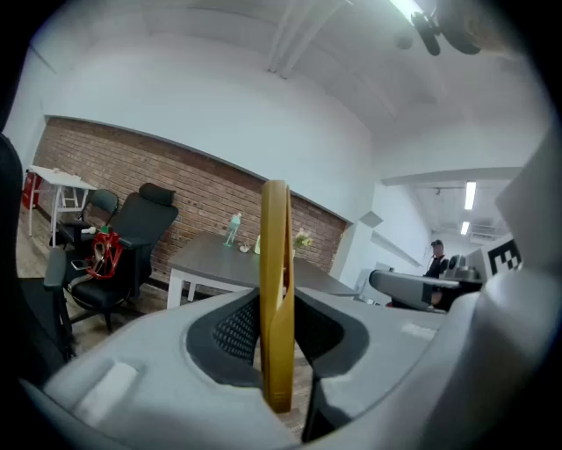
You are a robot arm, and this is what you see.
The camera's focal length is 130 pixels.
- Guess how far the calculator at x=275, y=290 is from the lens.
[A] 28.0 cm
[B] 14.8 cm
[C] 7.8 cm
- [C]
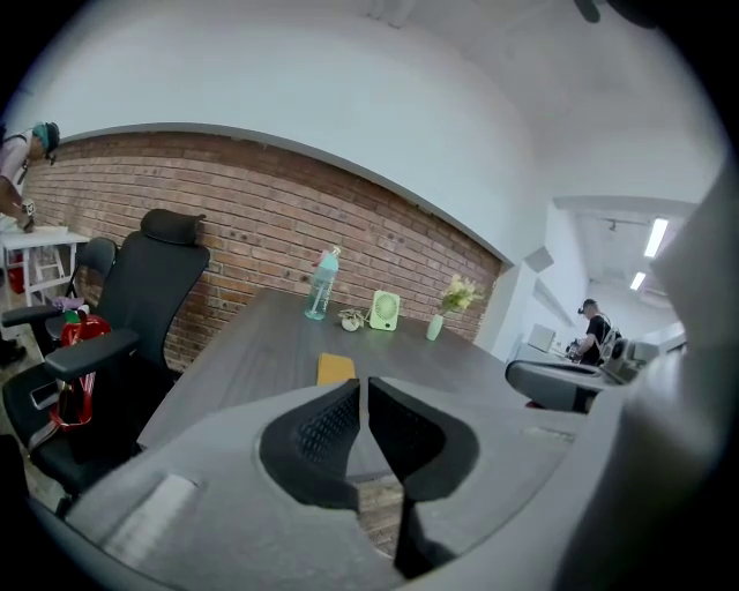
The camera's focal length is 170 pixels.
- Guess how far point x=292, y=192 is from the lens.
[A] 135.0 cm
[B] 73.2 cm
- [B]
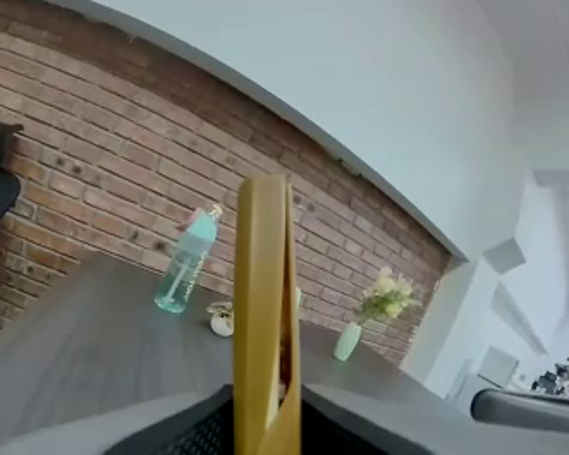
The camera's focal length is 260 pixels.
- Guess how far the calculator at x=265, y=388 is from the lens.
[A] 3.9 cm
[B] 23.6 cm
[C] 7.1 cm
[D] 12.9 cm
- [C]
